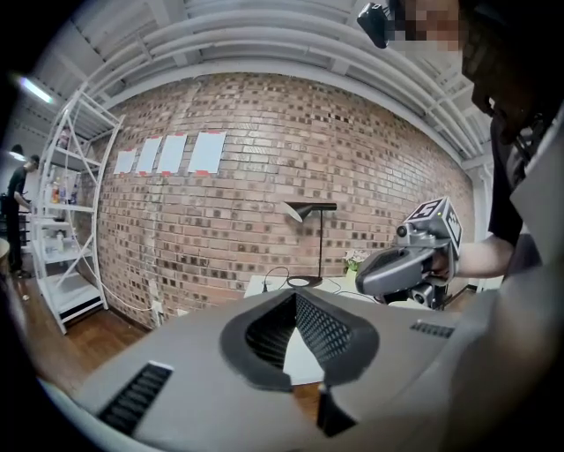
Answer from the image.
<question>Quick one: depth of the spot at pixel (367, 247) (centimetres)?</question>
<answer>85.7 cm, roughly.</answer>
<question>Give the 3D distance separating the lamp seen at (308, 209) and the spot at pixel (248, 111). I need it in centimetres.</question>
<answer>About 81.6 cm.</answer>
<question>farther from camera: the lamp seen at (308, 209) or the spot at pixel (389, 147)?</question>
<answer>the spot at pixel (389, 147)</answer>
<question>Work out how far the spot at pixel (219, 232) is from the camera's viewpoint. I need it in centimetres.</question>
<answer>72.2 cm, roughly.</answer>
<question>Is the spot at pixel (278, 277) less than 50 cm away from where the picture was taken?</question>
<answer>No</answer>
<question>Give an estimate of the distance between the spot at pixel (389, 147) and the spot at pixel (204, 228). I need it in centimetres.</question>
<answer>Just about 154.8 cm.</answer>
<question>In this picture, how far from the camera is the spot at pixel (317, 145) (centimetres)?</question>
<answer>Estimated at 82.3 cm.</answer>
